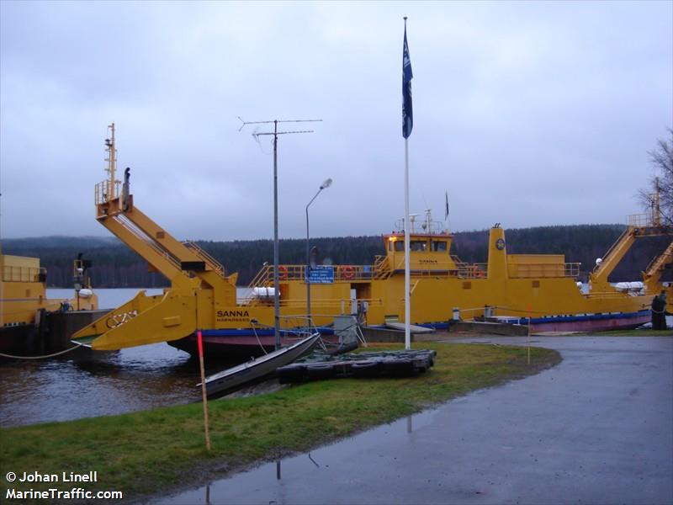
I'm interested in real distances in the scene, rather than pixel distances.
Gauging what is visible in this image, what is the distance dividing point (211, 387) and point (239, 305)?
11.2 m

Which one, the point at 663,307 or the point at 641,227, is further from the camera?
the point at 641,227

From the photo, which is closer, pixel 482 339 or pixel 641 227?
pixel 482 339

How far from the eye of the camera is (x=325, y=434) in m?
9.14

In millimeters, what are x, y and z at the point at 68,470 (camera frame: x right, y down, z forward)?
(-2863, 2324, 7188)

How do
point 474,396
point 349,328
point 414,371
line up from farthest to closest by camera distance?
point 349,328 > point 414,371 > point 474,396

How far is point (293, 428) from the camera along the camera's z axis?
9.30 metres

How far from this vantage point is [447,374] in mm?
14352

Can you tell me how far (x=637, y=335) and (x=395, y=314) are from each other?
10068 millimetres

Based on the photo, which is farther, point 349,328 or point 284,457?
point 349,328

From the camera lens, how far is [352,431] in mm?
9375

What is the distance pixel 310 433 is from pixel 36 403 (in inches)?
535

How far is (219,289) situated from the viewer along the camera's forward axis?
2683cm

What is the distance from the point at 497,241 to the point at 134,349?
847 inches

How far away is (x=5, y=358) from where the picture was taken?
96.7 ft

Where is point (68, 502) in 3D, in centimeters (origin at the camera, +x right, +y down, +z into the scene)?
(-255, 238, 640)

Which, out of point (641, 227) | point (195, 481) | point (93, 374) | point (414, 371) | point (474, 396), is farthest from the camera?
point (641, 227)

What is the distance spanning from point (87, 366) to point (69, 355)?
4343 mm

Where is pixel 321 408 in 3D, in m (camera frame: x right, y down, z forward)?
(-0.24, 2.49, 10.74)

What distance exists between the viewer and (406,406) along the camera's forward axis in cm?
1091

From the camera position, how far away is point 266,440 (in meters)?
8.64

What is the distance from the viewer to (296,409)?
10.8 metres

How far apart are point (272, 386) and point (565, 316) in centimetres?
2319
